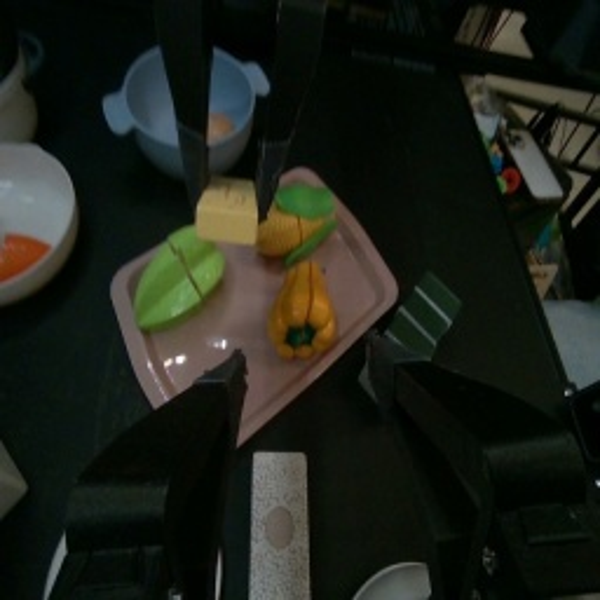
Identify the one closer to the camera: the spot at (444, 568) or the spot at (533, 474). The spot at (533, 474)
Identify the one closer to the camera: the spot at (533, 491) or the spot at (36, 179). The spot at (533, 491)
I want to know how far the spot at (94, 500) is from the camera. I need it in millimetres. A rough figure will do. 70 millimetres
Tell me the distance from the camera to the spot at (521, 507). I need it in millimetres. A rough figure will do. 71 millimetres
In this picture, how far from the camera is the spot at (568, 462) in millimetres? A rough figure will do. 71 millimetres
